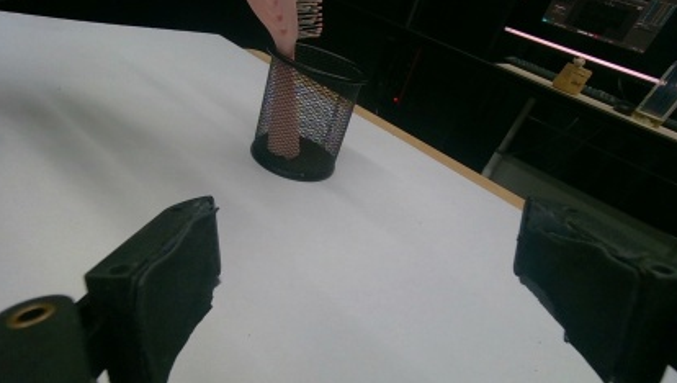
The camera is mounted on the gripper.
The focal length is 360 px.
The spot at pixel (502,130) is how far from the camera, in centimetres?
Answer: 158.4 centimeters
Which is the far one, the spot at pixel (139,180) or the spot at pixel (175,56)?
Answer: the spot at pixel (175,56)
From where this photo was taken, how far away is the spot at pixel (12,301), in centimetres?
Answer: 15.8 centimeters
